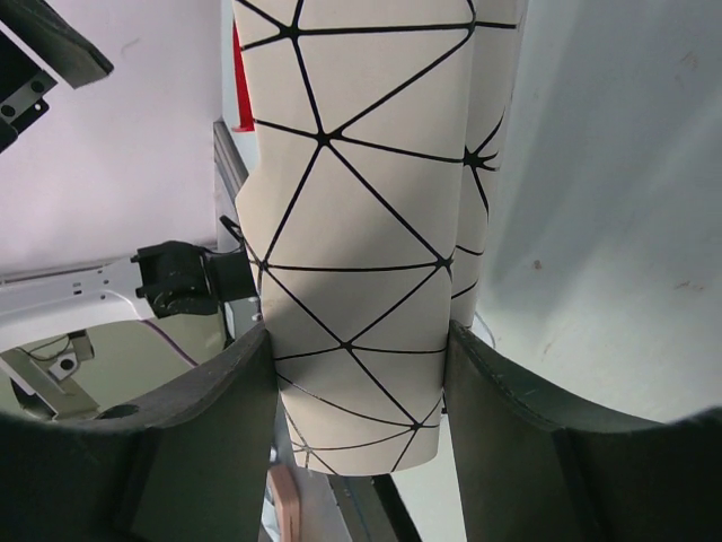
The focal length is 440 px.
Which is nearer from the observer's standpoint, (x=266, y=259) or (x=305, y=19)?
(x=305, y=19)

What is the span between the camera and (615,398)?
0.540ft

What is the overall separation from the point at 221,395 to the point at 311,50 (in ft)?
0.227

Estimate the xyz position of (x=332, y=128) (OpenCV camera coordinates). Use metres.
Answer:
(-0.007, -0.031, 0.094)

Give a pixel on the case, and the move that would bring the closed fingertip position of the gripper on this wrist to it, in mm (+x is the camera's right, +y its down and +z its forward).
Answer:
(361, 215), offset (0, -31, -46)

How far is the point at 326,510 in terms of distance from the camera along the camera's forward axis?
0.541 metres

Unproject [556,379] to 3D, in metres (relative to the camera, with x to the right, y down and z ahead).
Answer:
(0.082, 0.045, 0.189)

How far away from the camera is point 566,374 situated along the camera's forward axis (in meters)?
0.183

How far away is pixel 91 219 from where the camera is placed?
77.7 centimetres

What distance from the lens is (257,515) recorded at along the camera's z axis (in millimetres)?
107

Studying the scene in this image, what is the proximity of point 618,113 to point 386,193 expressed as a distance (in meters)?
0.097

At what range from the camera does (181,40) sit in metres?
0.634

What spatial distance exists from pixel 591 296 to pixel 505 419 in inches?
4.32

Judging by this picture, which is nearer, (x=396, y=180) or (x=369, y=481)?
(x=396, y=180)

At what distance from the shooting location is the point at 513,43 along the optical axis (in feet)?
0.329

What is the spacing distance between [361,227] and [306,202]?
14 mm

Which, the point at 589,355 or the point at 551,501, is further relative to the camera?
the point at 589,355

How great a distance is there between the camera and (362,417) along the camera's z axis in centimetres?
13.8
